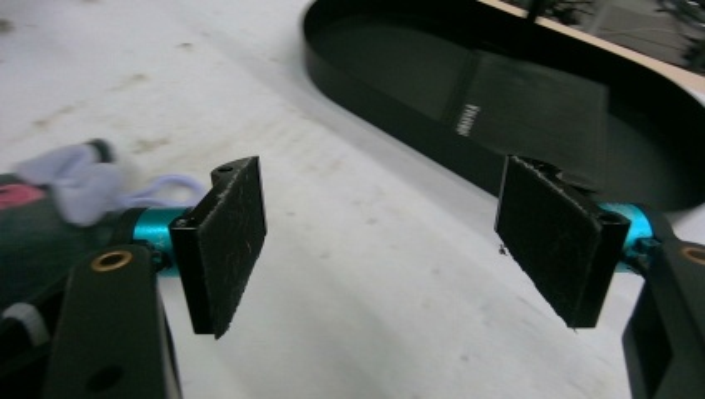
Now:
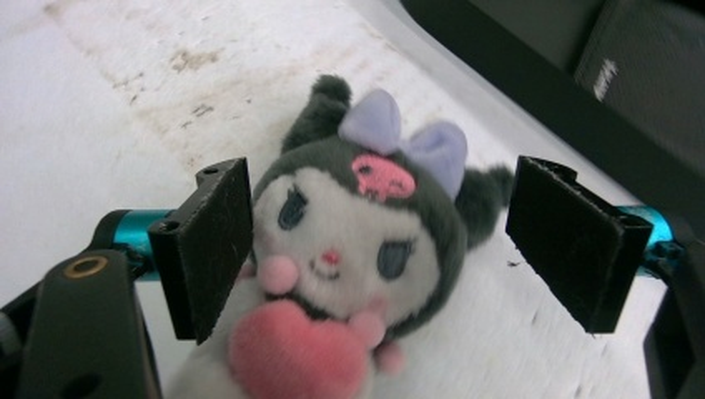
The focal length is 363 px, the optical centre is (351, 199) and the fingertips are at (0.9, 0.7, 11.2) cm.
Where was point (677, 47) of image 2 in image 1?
[524, 88]
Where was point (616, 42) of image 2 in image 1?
[476, 92]
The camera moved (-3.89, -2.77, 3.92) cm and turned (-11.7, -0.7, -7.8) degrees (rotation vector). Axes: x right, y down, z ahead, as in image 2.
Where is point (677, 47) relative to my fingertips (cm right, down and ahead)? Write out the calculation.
Match in image 1: (524, 88)
Lens distortion: small
With the camera's turn undone = (524, 88) rotated by (11.7, 0.7, 7.8) degrees = (564, 28)
Disparity in x = 564 − 677 = -113 px
Pixels from centre = 564 − 351 = 213 px
Depth = (focal length × move right − pixels from centre × move ahead) ÷ disparity = (363 × (-3.89) − 213 × 3.92) ÷ (-113) = (-1412.07 − 834.96) ÷ (-113) = -2247.03 ÷ (-113) = 19.9 cm
Right of the camera ≈ 18.0 cm
Down from the camera ≈ -8.4 cm
From the fingertips = (right, down, depth) − fingertips = (18.0, -8.4, 19.9) − (0.9, 0.7, 11.2) = (17.1, -9.1, 8.7) cm
Would closing now pinch that exact spot? no
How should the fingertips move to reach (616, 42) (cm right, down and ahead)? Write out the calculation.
Match in image 1: (476, 92)
Lens distortion: small
With the camera's turn undone = (476, 92) rotated by (11.7, 0.7, 7.8) degrees = (511, 25)
Disparity in x = 511 − 616 = -105 px
Pixels from centre = 511 − 351 = 160 px
Depth = (focal length × move right − pixels from centre × move ahead) ÷ disparity = (363 × (-3.89) − 160 × 3.92) ÷ (-105) = (-1412.07 − 627.2) ÷ (-105) = -2039.27 ÷ (-105) = 19.4 cm
Right of the camera ≈ 14.3 cm
Down from the camera ≈ -8.5 cm
From the fingertips = (right, down, depth) − fingertips = (14.3, -8.5, 19.4) − (0.9, 0.7, 11.2) = (13.4, -9.2, 8.2) cm
Would closing now pinch that exact spot? no
